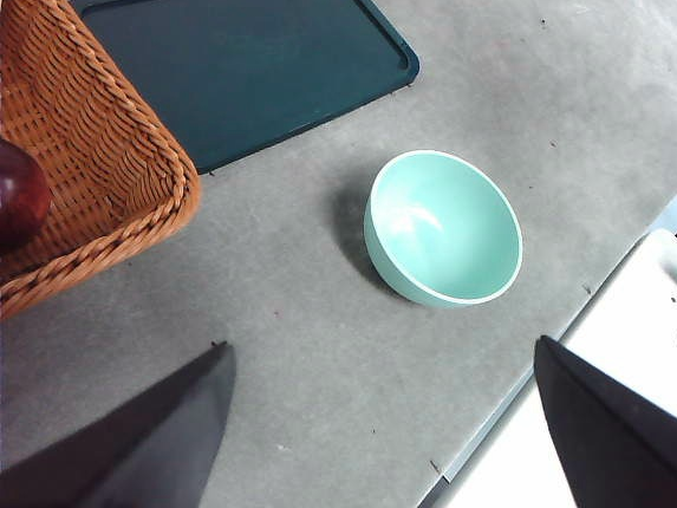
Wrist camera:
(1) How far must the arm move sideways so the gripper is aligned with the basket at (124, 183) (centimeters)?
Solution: 15.7 centimeters left
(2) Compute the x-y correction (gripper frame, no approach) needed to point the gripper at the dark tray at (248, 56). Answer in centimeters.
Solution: 11.3 centimeters left, 4.7 centimeters up
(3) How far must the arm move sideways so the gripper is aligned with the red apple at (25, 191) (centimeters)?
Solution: 18.0 centimeters left
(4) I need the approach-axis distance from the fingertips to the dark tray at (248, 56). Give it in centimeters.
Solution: 35.1 centimeters
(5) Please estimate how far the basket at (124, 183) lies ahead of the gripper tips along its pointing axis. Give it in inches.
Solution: 8.0 inches
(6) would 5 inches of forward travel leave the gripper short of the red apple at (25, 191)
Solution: Yes
